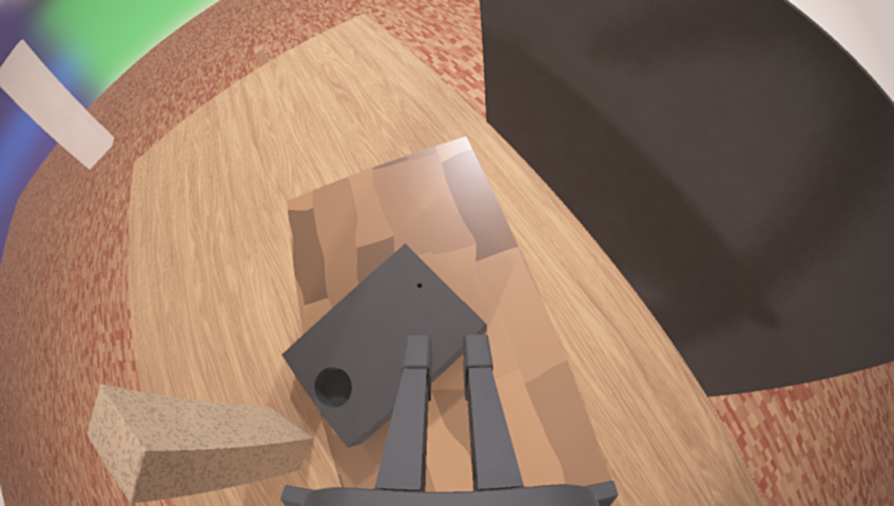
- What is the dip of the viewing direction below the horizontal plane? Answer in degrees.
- 65 deg.
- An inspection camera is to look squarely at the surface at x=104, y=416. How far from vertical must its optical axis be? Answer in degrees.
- 0 deg.
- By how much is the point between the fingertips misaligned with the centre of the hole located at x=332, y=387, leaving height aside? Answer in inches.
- 4 inches.
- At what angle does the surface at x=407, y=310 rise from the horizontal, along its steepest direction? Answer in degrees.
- 0 deg.
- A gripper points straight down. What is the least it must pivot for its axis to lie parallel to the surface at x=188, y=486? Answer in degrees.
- 0 deg.
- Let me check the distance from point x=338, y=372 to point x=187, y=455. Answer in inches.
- 7 inches.
